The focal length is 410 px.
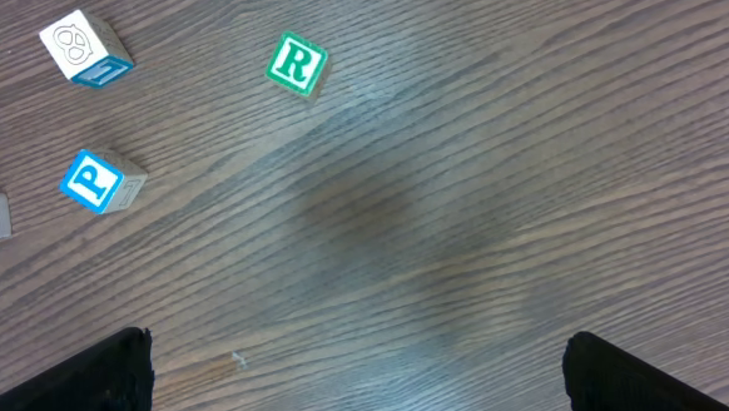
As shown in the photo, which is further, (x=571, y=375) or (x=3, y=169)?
(x=3, y=169)

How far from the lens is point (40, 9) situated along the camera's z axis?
262 millimetres

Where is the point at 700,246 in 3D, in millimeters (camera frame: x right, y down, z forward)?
(240, 29, 285)

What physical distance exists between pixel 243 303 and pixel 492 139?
20.7 centimetres

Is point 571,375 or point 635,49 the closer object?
point 571,375

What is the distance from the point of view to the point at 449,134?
274mm

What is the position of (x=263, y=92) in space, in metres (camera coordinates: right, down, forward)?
(-0.067, -0.075, 0.270)

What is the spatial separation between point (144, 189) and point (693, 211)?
0.382m

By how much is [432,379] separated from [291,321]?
4.37 inches

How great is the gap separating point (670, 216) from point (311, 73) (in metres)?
0.266

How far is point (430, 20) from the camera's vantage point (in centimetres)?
26.5

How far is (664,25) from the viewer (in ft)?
0.876

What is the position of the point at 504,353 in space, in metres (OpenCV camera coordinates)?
(0.101, 0.108, 0.293)

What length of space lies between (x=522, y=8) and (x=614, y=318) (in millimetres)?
228

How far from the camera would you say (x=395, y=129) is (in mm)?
274

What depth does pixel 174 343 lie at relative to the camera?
29.0 cm

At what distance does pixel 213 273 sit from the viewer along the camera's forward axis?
0.284m

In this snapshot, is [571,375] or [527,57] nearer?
[571,375]

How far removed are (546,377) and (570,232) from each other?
0.109m

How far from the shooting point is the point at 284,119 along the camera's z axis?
0.272m

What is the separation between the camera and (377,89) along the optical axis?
0.887 feet
